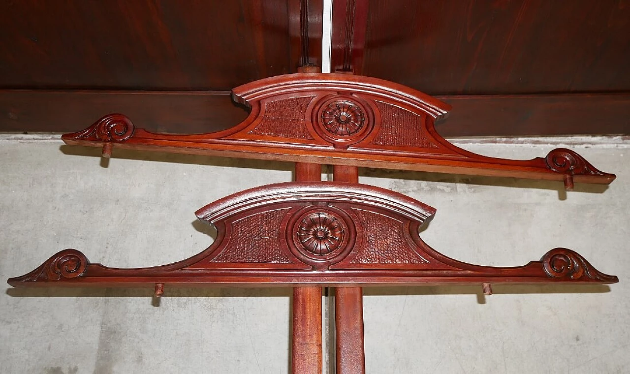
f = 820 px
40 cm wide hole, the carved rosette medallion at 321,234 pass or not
yep
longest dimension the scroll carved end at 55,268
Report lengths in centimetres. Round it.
18 cm
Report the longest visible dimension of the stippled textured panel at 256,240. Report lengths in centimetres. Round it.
21 cm
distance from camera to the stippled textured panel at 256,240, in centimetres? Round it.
192 cm
